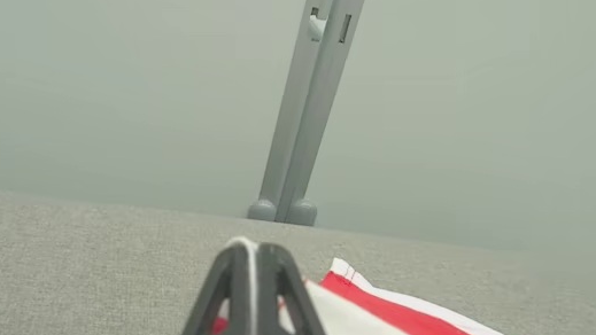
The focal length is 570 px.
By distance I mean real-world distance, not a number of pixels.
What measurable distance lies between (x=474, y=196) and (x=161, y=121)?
1.579ft

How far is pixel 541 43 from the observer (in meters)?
0.796

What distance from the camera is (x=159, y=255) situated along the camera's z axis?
1.195 ft

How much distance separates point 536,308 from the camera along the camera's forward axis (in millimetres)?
429

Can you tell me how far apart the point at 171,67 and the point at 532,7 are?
1.526 feet

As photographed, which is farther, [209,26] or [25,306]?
[209,26]

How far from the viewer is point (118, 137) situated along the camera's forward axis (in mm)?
704

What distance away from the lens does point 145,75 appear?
681mm

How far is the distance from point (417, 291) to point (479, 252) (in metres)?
0.132

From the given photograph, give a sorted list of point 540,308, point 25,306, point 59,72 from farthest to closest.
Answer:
1. point 59,72
2. point 540,308
3. point 25,306

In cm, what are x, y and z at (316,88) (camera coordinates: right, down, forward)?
(2.4, -10.2, 74.8)

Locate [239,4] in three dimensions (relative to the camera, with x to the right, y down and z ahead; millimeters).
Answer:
(-68, -191, 676)

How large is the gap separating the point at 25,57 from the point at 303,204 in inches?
16.25

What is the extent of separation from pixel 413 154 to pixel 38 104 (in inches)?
20.00

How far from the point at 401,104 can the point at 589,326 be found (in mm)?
423

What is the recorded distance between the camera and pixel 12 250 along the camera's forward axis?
1.068ft

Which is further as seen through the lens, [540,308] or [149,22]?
[149,22]

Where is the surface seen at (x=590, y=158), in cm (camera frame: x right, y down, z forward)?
(44.0, -1.1, 89.4)

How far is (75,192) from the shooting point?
2.343ft

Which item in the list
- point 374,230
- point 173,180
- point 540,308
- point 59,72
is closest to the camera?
point 540,308

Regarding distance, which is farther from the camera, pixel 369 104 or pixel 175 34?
pixel 369 104

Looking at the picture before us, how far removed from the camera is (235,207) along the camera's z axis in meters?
0.784

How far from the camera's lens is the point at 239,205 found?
0.786 metres
